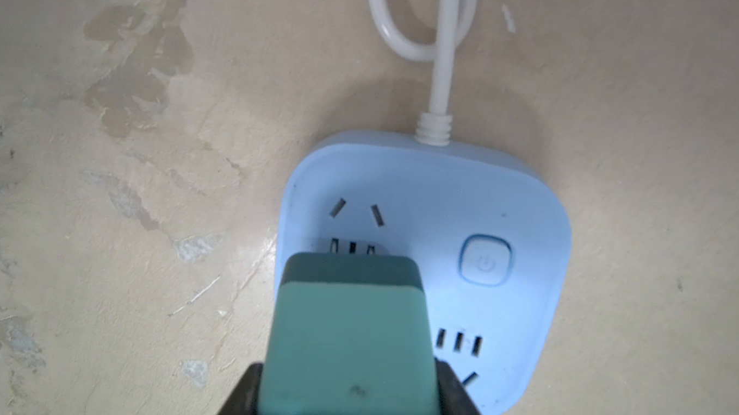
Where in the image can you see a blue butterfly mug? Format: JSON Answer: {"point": null}
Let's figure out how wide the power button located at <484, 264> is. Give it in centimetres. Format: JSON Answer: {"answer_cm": 1.6}
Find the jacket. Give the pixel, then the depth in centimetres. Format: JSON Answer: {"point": null, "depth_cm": null}
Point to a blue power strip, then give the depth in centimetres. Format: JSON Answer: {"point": [514, 202], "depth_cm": 11.4}
